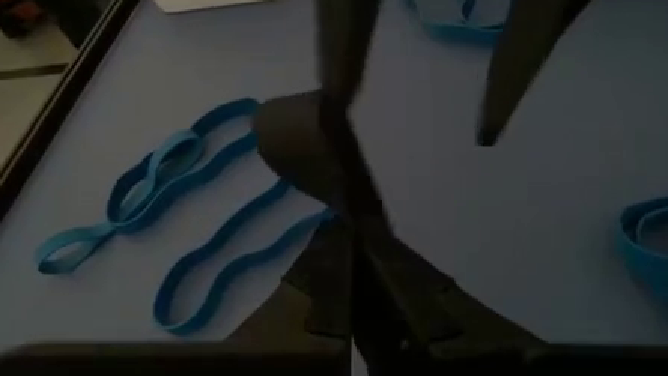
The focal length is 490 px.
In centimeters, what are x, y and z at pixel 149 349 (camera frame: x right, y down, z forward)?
(-1.4, 1.2, 3.6)

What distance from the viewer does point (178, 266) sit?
0.330 metres

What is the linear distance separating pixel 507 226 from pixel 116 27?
498 millimetres

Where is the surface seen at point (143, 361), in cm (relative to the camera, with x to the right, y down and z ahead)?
(-1.4, 1.3, 3.5)

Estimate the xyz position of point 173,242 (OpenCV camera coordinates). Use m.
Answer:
(-0.118, 0.040, 0.356)

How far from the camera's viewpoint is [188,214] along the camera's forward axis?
367 mm

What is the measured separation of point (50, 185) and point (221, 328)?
253 mm

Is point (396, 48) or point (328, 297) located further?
point (396, 48)

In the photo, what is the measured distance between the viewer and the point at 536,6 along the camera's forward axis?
4.11 inches

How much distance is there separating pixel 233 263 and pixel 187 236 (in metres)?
0.059

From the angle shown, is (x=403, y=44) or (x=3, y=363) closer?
(x=3, y=363)

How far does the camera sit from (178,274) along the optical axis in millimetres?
332

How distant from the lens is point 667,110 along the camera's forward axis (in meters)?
0.288

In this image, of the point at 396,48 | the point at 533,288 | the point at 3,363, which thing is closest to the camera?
the point at 3,363

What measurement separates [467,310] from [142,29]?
571 mm

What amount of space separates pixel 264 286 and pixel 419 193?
0.378ft

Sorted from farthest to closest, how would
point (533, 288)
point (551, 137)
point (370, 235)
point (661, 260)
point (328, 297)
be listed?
1. point (551, 137)
2. point (533, 288)
3. point (661, 260)
4. point (370, 235)
5. point (328, 297)

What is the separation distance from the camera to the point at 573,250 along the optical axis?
265 millimetres

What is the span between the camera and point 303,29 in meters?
0.446

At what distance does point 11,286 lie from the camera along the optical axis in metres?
0.388

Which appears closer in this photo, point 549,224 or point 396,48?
point 549,224

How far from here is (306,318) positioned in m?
0.065

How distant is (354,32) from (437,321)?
0.079m
